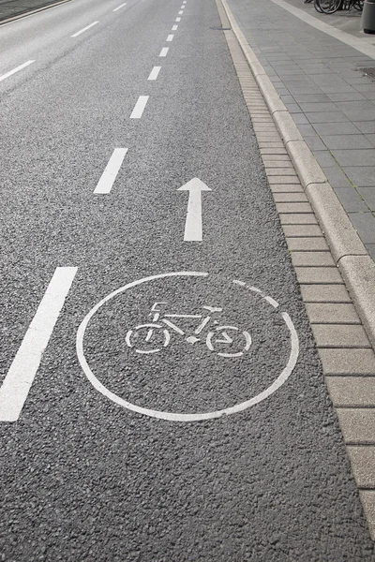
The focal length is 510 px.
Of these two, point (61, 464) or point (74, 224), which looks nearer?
point (61, 464)

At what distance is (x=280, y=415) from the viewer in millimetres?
2740

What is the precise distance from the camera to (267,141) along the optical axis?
701cm

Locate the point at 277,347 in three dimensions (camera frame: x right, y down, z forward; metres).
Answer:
(0.57, 0.43, 3.23)

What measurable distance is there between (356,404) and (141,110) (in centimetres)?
729

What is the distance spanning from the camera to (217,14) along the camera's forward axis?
875 inches

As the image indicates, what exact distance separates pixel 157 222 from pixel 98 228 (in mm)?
573

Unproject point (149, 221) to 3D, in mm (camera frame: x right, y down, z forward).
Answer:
(-373, -585, 4988)

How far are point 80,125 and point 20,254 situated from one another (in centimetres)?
429

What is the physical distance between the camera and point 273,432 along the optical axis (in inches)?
104

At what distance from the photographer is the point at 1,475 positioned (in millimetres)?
2430

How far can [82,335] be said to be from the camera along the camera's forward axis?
3379 millimetres

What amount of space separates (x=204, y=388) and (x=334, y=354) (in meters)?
0.85

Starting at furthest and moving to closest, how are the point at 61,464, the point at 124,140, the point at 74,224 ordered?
the point at 124,140
the point at 74,224
the point at 61,464

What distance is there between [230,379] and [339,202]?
2.64 m

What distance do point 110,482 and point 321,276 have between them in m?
2.32

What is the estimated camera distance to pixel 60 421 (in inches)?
107

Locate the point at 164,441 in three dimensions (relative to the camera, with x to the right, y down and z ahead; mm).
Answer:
(-118, 823, 2598)

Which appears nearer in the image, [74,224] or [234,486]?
[234,486]

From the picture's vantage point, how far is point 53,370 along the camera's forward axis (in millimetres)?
3074

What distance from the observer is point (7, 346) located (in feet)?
10.9

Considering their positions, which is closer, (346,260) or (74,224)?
(346,260)

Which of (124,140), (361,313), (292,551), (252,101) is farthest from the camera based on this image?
(252,101)
